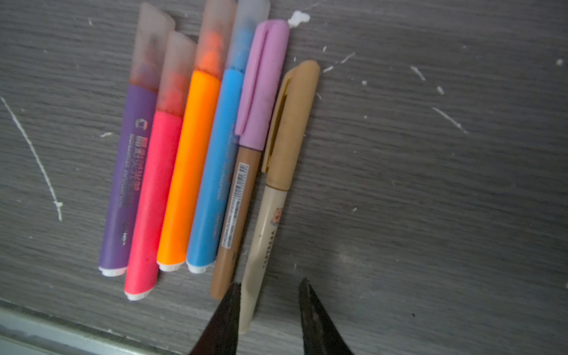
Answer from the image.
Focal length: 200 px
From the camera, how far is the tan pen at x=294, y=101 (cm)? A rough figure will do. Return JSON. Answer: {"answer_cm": 9}
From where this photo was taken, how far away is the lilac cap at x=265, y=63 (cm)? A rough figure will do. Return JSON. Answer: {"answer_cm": 9}
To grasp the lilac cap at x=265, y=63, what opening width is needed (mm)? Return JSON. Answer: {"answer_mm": 16}
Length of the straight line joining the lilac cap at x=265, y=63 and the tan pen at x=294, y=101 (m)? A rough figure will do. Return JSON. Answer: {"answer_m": 0.02}
